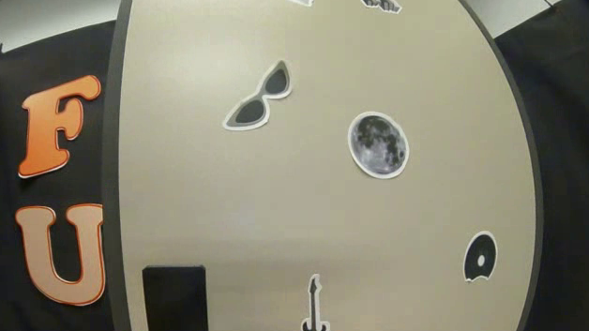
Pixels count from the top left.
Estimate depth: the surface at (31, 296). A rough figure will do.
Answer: approx. 17 in
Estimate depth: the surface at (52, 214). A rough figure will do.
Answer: approx. 20 in
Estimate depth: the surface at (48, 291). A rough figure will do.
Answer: approx. 18 in
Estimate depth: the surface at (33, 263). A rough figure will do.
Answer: approx. 18 in
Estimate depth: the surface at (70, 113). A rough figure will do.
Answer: approx. 22 in
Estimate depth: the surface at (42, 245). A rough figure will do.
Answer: approx. 19 in
